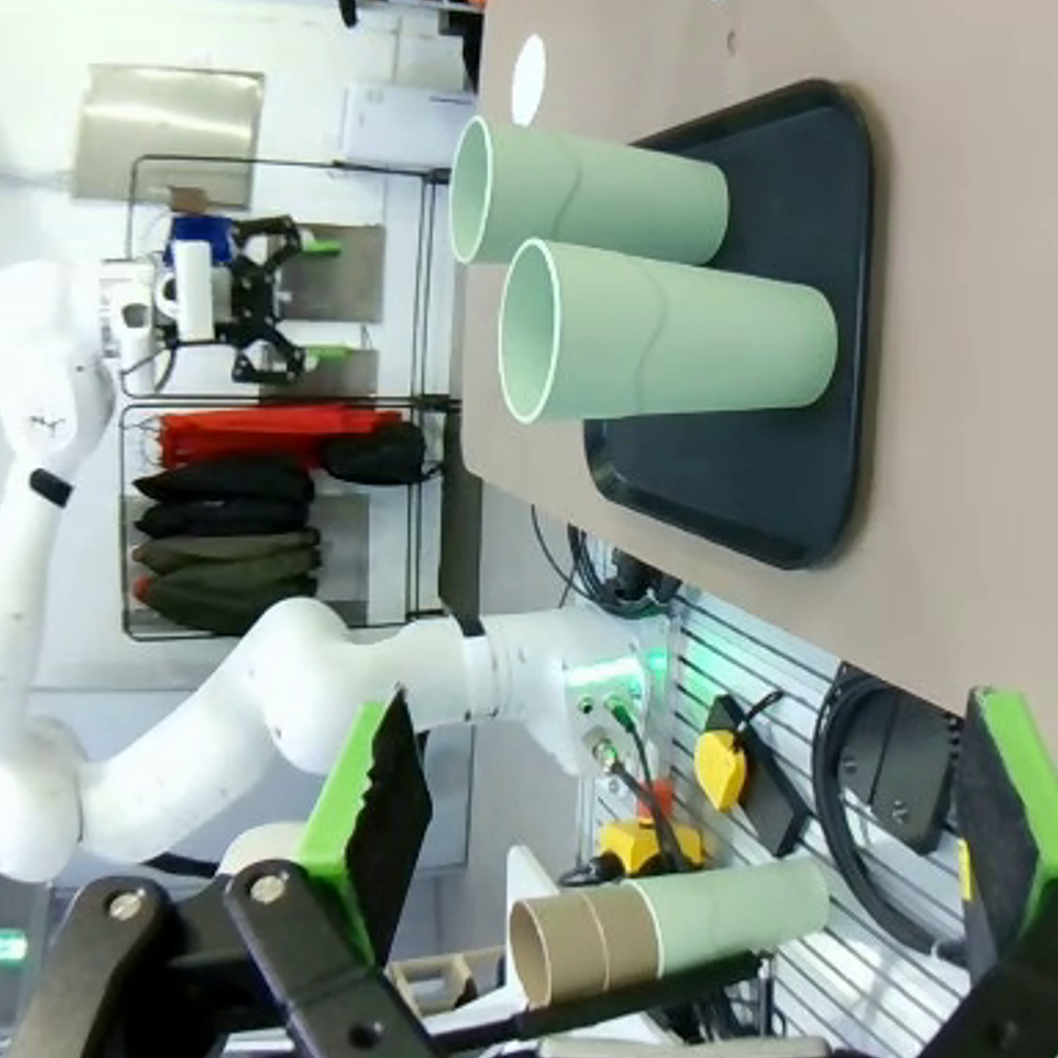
A hand reaching in from which edge of the photo is less likely to knock the tray @ (838, 210), right or left?
1: right 2: left
2
For someone being photographed and looking back at this camera, is the tray @ (838, 210) on their left or right?
1: right 2: left
2
